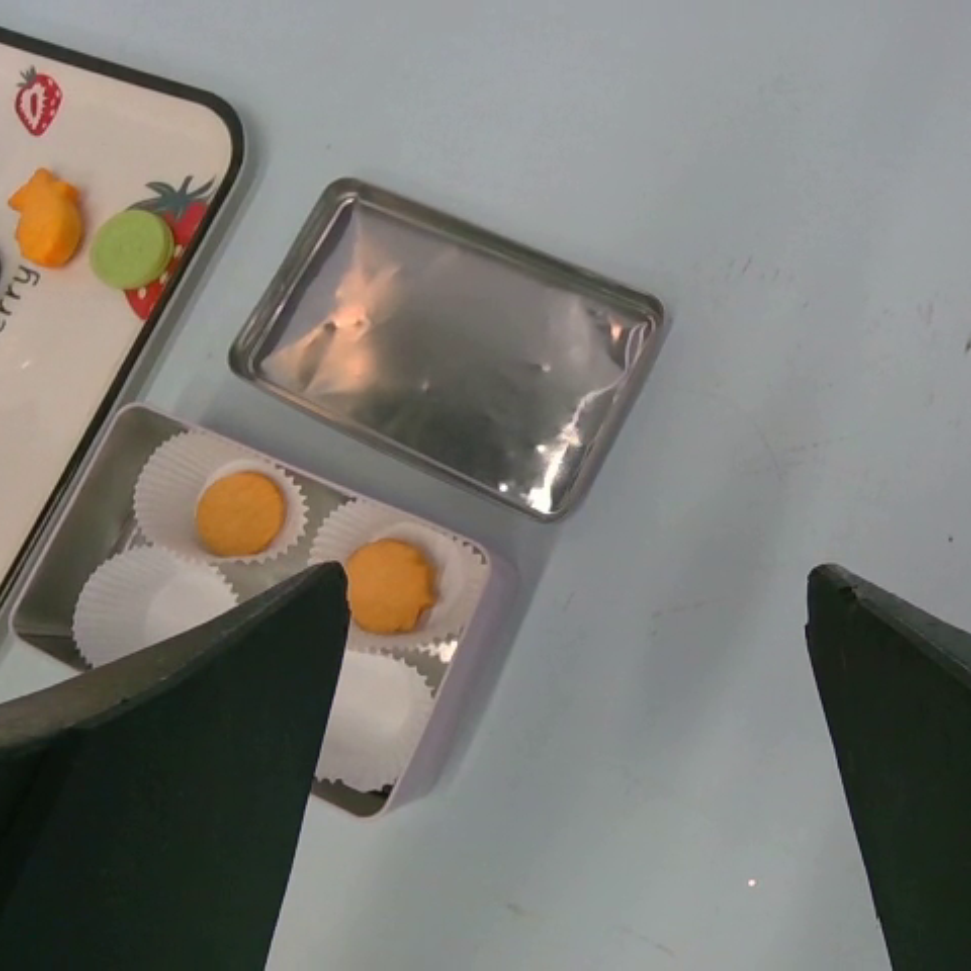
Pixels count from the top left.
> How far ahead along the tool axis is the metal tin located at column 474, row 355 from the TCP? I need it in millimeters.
211
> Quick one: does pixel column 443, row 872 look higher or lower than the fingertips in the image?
Lower.
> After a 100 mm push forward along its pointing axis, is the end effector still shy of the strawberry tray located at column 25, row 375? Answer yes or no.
Yes.
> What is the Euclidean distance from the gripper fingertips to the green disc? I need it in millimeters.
382
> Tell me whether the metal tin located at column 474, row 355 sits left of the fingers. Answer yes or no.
Yes.
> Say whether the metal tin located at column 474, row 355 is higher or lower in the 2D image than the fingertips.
Higher.
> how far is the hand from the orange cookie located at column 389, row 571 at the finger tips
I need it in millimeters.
212
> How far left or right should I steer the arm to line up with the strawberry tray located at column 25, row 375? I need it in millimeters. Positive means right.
-293
